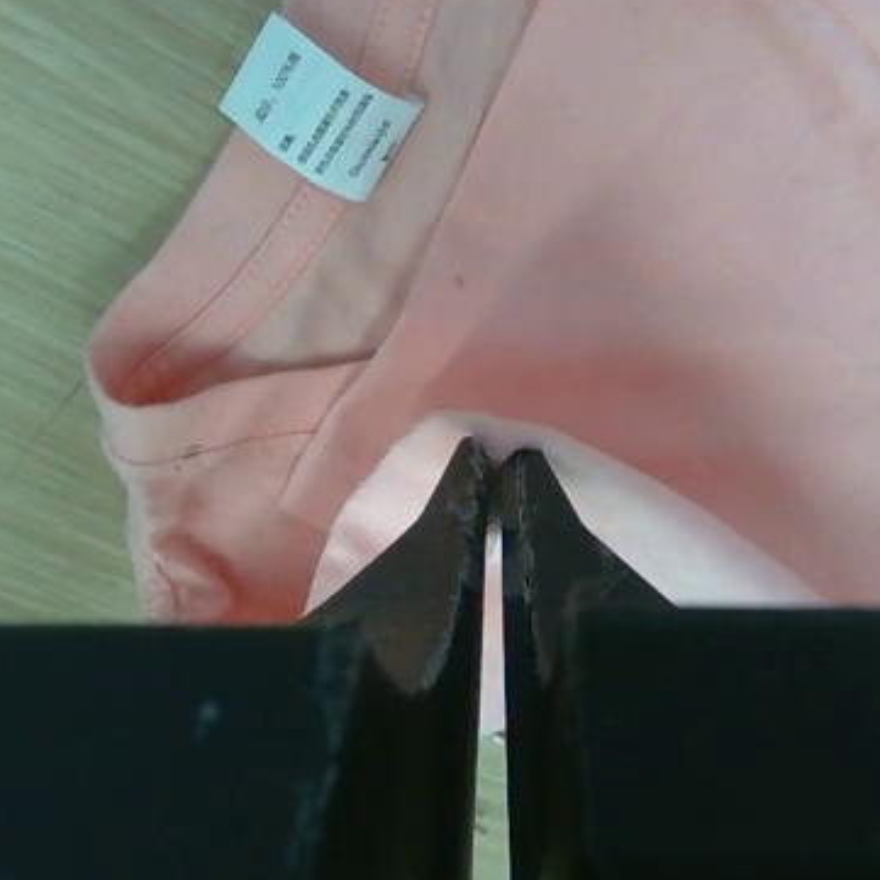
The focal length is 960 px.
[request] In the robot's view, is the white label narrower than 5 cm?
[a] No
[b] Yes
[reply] [b]
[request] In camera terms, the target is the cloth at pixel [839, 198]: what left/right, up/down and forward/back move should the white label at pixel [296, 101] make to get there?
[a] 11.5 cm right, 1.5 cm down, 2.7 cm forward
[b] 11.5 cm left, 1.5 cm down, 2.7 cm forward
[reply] [a]
